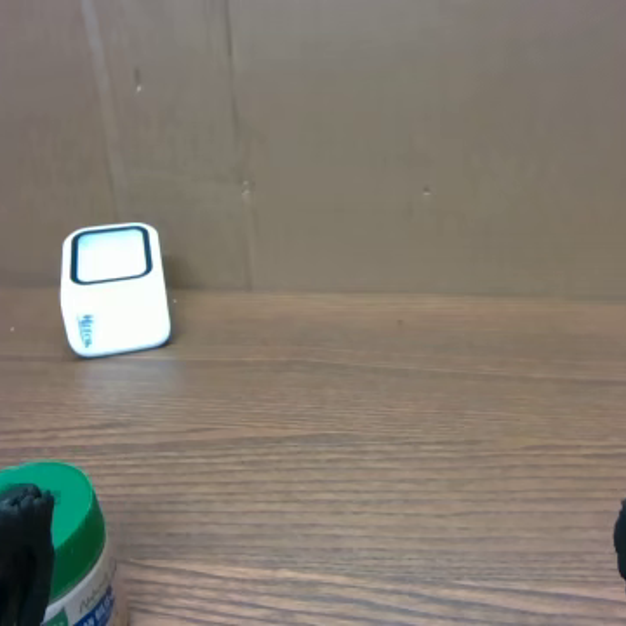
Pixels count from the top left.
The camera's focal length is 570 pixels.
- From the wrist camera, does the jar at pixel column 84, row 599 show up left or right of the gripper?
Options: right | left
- left
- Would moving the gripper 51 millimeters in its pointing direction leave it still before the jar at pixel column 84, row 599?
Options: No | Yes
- Yes
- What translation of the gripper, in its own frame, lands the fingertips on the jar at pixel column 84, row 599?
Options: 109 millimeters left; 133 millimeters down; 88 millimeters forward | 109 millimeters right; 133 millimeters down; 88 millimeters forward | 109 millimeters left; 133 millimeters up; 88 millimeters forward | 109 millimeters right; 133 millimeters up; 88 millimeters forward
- 109 millimeters left; 133 millimeters down; 88 millimeters forward
